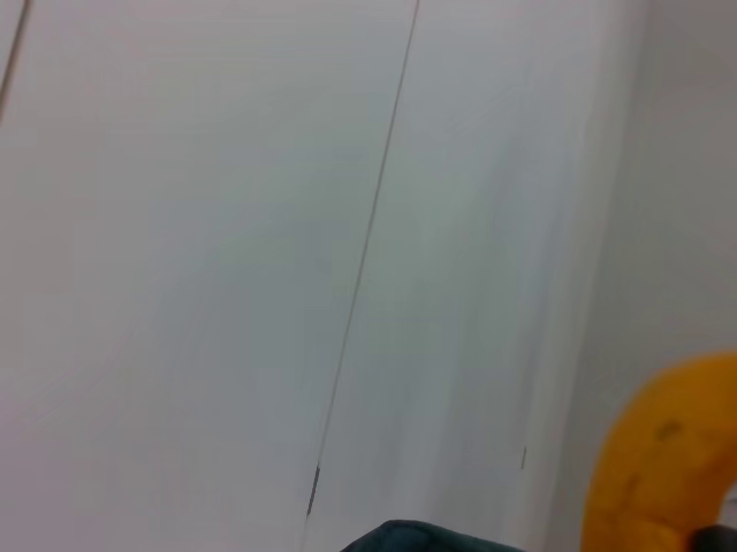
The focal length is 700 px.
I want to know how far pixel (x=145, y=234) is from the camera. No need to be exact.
about 43 cm
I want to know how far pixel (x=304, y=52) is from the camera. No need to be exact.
about 54 cm
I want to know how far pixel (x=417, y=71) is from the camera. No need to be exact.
about 71 cm
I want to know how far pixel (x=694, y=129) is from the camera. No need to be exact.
about 165 cm
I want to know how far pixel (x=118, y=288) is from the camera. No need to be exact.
about 42 cm
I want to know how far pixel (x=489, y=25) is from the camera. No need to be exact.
about 85 cm
